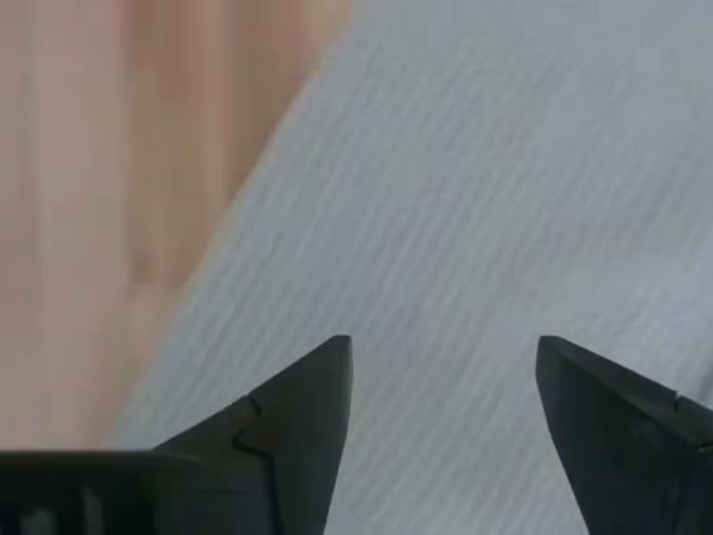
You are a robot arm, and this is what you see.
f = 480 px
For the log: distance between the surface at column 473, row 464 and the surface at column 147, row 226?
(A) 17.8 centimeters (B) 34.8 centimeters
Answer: (A)
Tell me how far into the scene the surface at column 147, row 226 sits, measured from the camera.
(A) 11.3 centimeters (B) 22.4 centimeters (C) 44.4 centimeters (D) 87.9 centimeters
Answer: (B)
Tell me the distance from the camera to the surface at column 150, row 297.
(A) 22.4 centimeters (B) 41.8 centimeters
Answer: (A)
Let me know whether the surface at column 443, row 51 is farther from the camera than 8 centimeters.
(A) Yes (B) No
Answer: (A)
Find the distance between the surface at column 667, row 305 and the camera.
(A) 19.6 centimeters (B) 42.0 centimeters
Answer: (A)
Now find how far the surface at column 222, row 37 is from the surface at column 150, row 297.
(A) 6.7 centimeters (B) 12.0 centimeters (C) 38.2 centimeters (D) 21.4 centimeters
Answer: (B)
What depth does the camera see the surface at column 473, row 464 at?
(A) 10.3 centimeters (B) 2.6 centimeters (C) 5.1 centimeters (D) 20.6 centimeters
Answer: (D)
